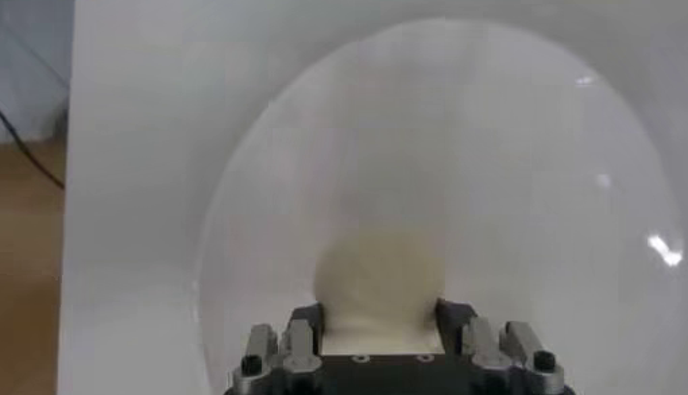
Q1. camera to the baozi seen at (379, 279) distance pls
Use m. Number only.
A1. 0.23

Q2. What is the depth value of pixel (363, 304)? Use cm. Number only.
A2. 22

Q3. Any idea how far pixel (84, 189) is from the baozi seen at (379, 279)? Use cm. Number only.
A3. 17

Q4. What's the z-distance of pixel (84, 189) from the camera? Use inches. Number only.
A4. 10

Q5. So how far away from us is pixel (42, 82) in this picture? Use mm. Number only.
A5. 716

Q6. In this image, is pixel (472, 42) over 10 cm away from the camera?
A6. Yes

